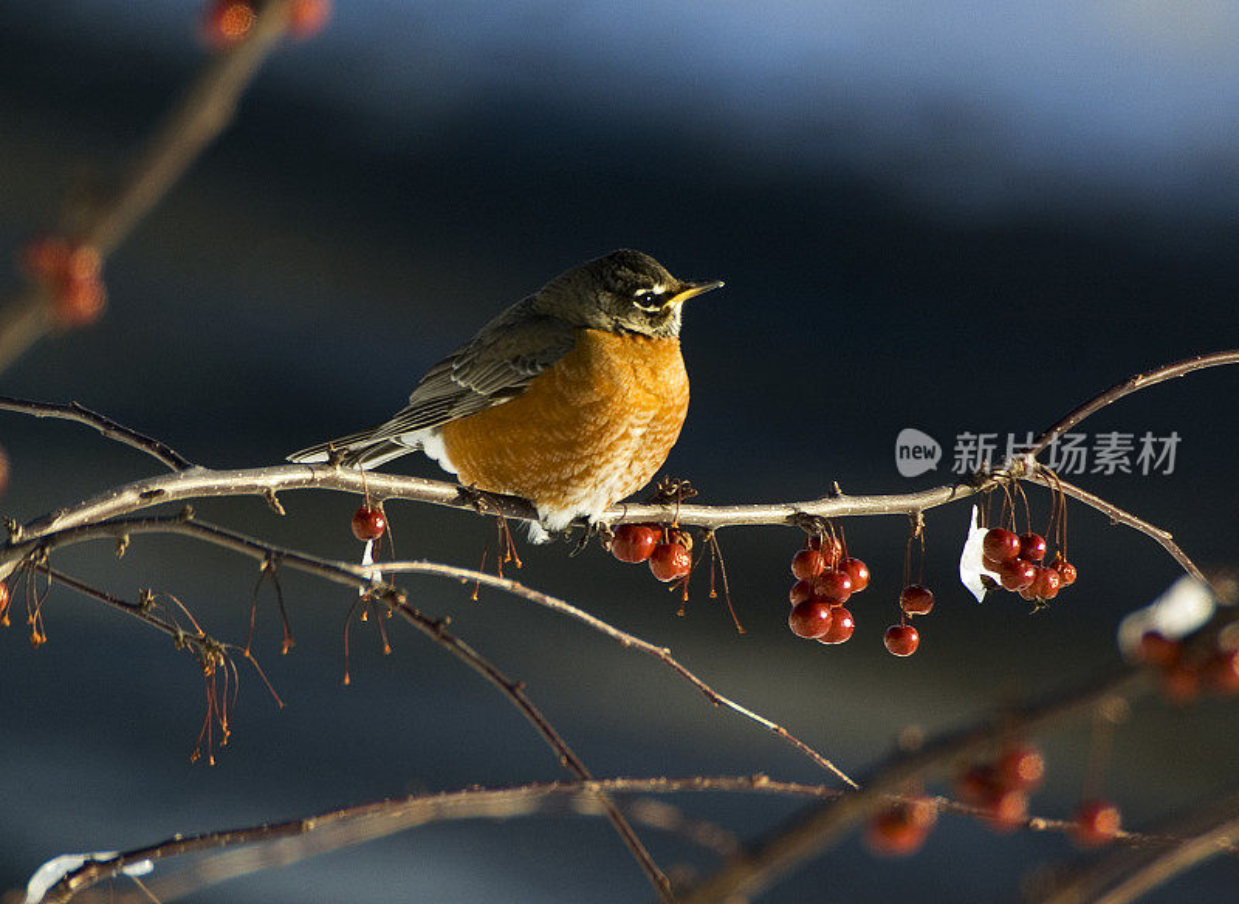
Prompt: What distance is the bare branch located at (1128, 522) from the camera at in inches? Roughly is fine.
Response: roughly 31 in

